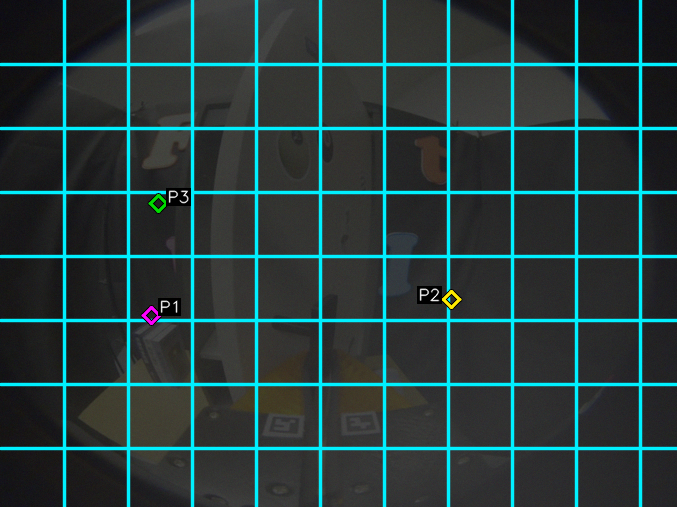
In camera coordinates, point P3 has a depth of 20.3 in.
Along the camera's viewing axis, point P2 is 30.7 in out.
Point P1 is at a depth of 22.8 in.
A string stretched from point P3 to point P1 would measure 17.4 in.
